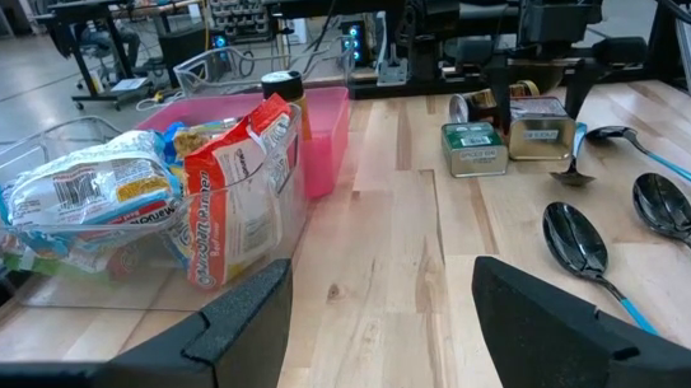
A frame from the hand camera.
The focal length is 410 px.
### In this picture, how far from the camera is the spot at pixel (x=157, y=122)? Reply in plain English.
Close to 0.552 m.

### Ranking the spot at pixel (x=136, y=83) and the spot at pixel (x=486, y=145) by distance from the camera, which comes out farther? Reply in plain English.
The spot at pixel (x=136, y=83) is deeper.

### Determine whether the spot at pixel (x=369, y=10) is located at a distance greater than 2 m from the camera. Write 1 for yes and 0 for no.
0

